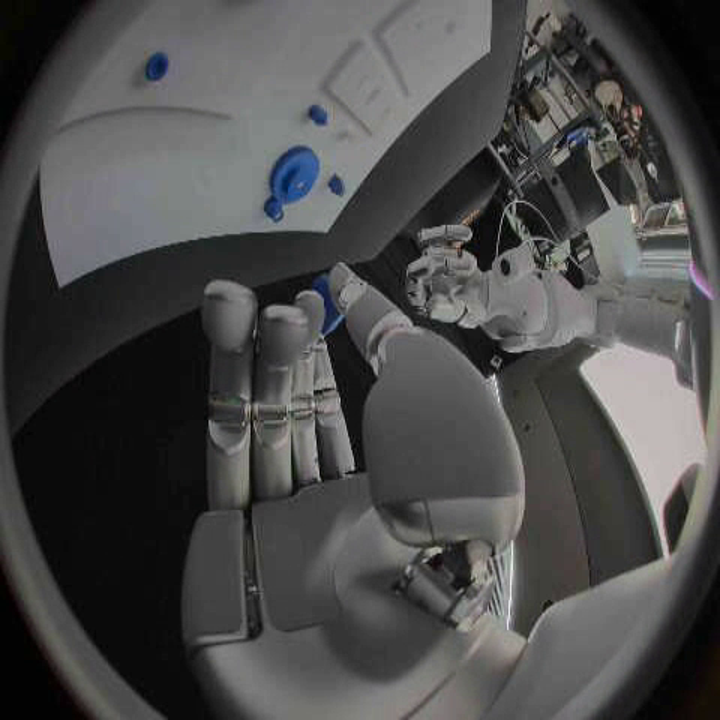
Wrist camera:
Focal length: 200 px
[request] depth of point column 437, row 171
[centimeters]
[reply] approximately 42.0 centimeters
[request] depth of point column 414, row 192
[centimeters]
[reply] approximately 46.1 centimeters
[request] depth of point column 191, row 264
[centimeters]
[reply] approximately 18.7 centimeters
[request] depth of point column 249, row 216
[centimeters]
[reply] approximately 19.9 centimeters
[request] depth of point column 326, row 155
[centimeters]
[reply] approximately 19.6 centimeters
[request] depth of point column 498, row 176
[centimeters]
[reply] approximately 81.2 centimeters
